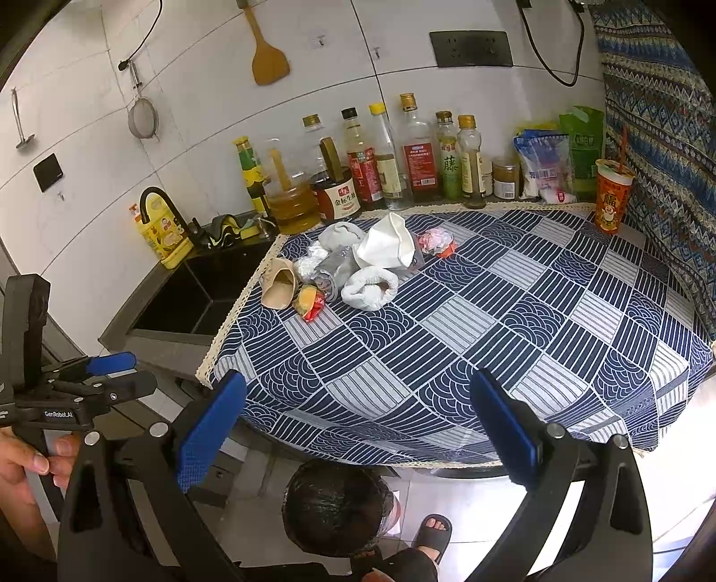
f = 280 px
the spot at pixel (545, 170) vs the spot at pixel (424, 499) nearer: the spot at pixel (545, 170)
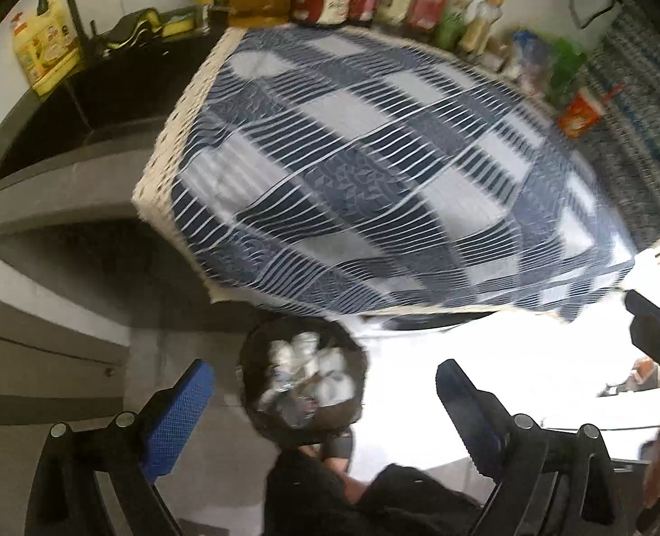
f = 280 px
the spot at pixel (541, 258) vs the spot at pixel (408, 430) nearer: the spot at pixel (541, 258)
